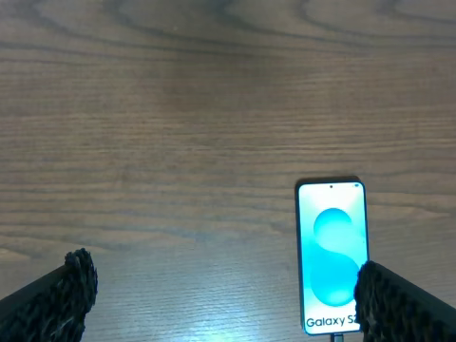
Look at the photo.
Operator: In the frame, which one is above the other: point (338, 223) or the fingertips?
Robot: point (338, 223)
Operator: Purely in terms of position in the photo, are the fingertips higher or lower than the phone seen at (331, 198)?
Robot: lower
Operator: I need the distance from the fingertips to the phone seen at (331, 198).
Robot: 25.5 cm
